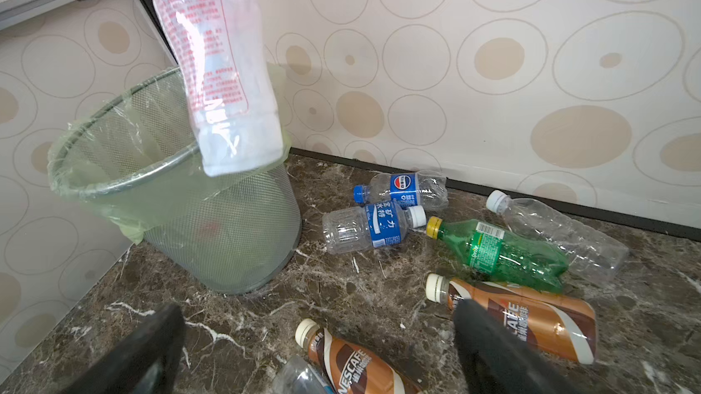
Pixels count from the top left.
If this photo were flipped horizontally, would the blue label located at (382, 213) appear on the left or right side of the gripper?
left

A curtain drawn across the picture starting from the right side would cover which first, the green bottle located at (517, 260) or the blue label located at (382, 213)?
the green bottle

